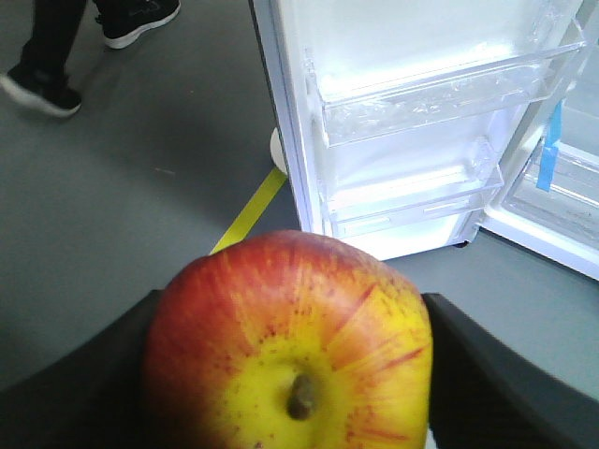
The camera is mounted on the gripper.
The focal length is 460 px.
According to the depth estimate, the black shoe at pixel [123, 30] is 165.4 cm from the camera.
